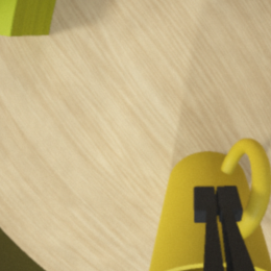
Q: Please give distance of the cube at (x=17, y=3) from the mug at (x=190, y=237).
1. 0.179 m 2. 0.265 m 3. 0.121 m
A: 1
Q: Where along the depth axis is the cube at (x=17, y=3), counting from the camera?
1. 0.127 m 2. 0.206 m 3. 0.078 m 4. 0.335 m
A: 1
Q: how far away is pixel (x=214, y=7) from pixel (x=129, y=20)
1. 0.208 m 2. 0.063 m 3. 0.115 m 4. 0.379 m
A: 2
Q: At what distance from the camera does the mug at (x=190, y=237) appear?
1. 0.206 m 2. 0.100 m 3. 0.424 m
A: 2
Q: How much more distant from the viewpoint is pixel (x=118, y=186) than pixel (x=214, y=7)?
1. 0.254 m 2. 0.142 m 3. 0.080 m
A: 3
